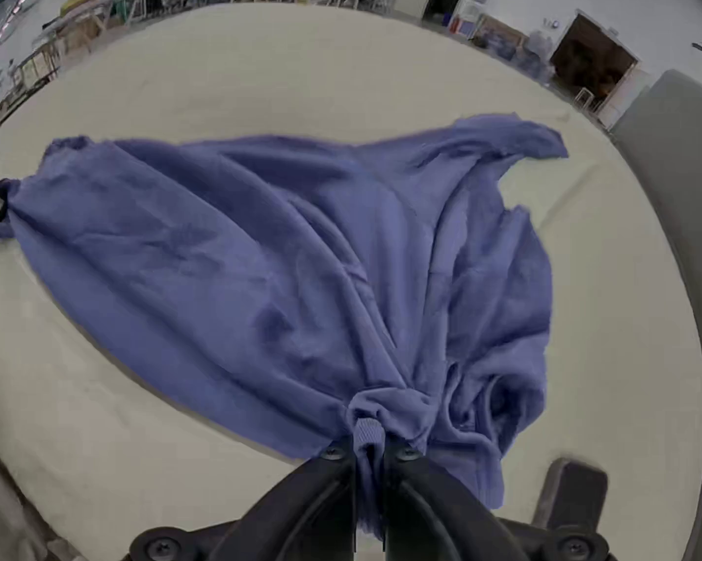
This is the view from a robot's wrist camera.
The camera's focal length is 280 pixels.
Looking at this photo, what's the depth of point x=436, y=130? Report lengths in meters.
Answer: 0.252 meters
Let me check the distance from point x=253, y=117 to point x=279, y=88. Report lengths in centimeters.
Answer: 7.8 centimeters
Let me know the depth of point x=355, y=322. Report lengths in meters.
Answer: 0.111 meters
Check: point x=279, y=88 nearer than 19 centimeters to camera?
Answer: no
